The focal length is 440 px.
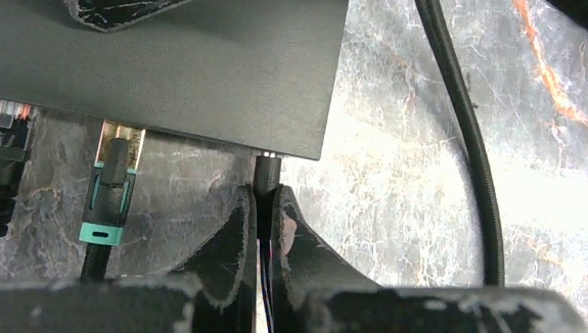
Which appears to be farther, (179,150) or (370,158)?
(370,158)

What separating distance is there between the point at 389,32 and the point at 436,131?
0.044m

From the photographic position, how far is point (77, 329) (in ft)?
0.104

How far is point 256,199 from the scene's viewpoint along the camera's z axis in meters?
0.128

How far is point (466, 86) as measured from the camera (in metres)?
0.186

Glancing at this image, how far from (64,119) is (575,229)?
0.727 feet

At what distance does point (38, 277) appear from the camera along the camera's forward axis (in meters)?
0.132

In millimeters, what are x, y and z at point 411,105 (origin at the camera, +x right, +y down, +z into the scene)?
(46, -24, 176)

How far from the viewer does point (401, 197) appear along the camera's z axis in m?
0.177

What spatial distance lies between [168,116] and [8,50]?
0.042 m

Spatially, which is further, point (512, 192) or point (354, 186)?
point (512, 192)

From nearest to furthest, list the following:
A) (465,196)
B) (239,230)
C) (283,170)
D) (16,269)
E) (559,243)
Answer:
(239,230)
(16,269)
(283,170)
(465,196)
(559,243)

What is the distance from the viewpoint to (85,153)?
134 mm

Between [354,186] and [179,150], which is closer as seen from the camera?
[179,150]

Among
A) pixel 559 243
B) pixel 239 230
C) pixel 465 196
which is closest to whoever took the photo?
pixel 239 230

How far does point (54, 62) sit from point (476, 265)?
0.176 metres

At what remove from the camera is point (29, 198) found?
12.9 centimetres

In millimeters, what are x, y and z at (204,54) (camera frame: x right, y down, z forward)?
(-26, -32, 123)

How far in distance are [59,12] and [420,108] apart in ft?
0.432

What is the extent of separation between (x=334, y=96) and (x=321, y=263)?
91 millimetres

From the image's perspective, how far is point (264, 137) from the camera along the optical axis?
0.438 ft

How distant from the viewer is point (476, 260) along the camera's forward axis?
0.193 m

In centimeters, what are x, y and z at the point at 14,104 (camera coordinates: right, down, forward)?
(-7.2, -1.6, 10.9)
